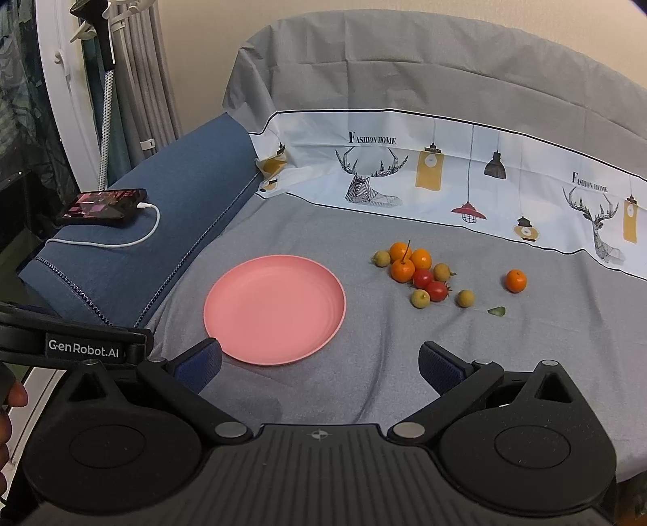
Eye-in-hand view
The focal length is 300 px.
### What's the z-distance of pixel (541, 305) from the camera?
About 0.401 metres

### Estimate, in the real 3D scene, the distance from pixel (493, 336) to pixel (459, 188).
About 0.399 metres

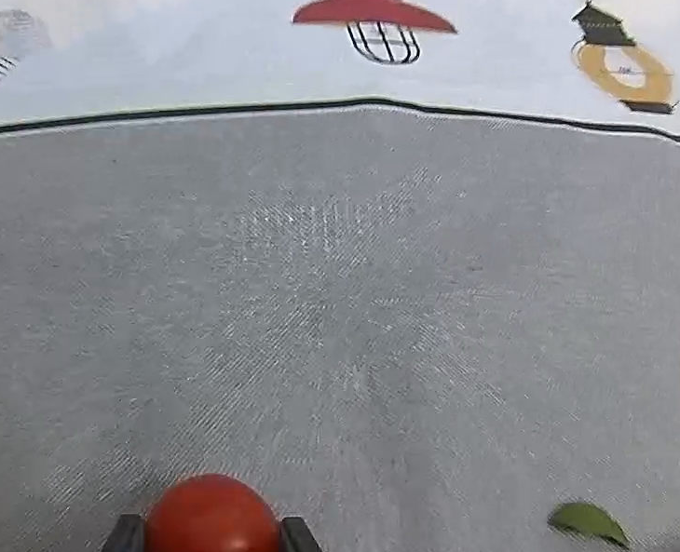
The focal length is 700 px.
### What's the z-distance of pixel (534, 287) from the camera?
About 0.246 metres

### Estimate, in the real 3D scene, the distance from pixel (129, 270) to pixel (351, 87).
About 0.126 metres

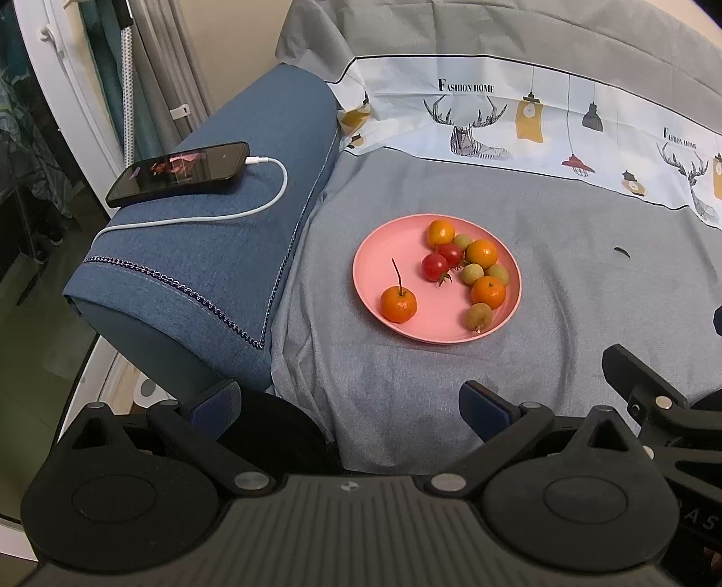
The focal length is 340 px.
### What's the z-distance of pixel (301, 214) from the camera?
About 0.435 metres

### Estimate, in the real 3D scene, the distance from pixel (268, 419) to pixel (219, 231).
About 0.175 metres

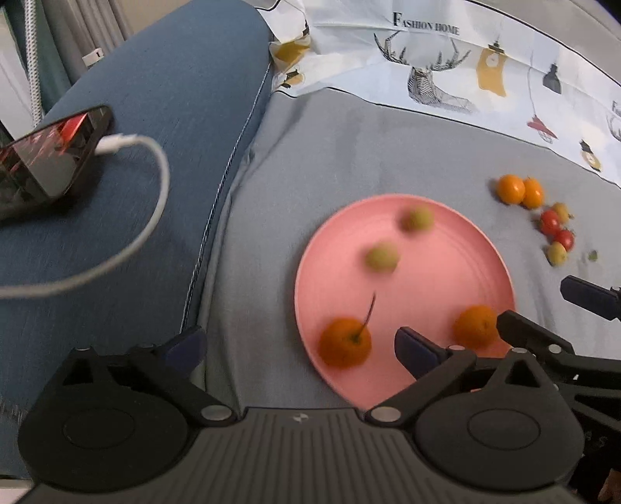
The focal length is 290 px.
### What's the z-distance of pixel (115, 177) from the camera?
About 0.134 metres

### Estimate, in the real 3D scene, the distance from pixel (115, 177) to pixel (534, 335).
About 0.235 metres

